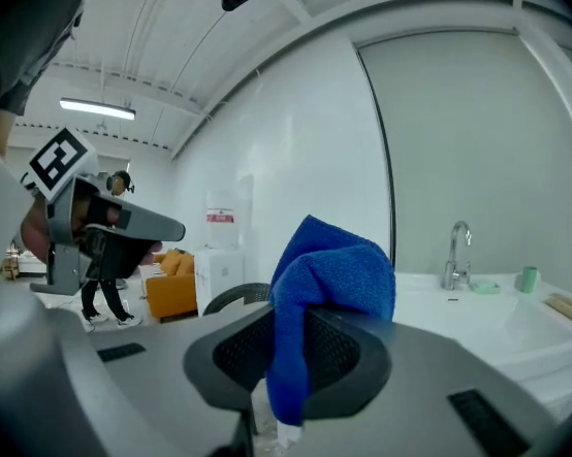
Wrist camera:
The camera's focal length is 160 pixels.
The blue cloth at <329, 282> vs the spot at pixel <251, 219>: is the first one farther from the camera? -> No
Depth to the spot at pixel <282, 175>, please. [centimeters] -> 103.7 centimeters
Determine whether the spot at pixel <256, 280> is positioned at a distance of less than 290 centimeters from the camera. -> Yes
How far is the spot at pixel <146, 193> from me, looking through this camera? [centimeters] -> 245.2 centimeters
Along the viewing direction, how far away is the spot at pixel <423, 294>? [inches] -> 18.6 inches
